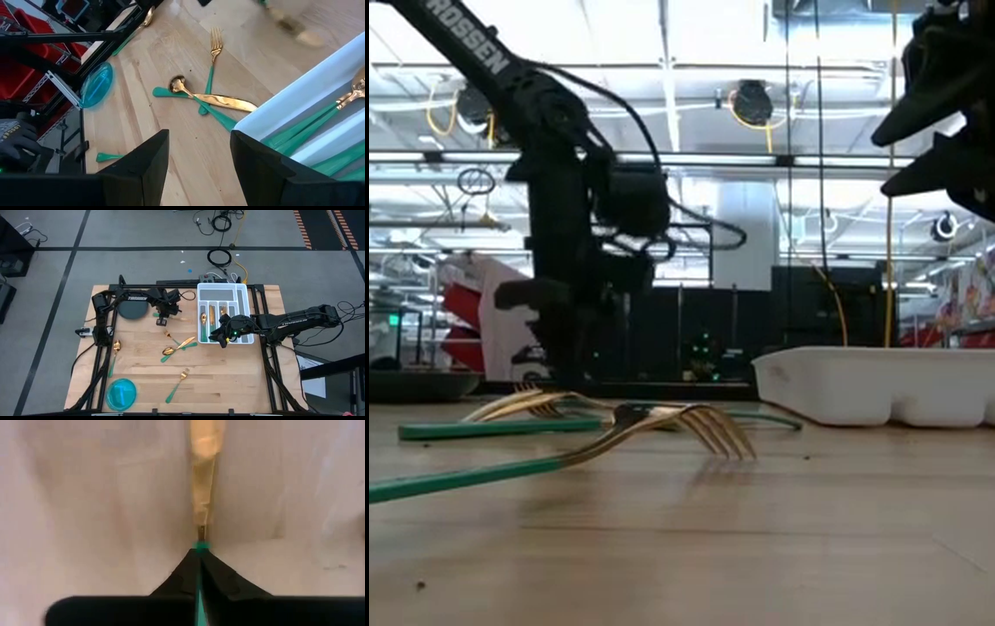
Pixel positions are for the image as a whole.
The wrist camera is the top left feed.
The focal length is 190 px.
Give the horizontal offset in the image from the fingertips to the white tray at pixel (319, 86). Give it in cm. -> 14.5 cm to the right, approximately.
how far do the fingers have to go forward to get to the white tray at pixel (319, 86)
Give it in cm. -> That'd be 10.7 cm.
